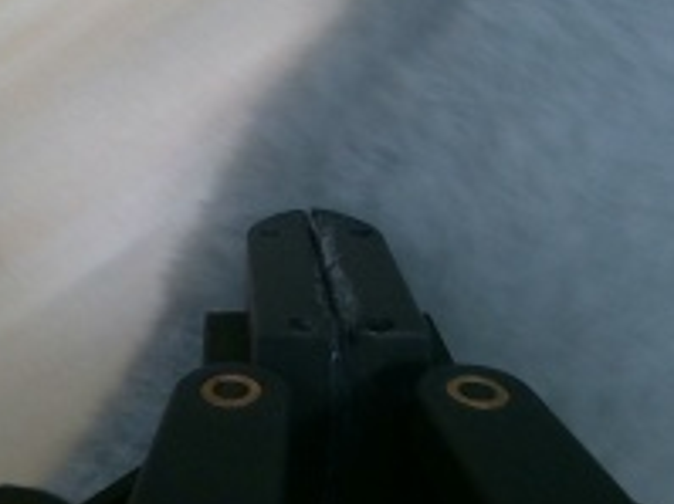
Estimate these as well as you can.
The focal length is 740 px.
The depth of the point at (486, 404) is 76 mm.
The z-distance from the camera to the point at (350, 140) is 140 mm.
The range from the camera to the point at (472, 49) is 141 mm.
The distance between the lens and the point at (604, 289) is 136 mm.
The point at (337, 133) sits 140 mm from the camera.
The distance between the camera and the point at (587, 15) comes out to 142 mm.
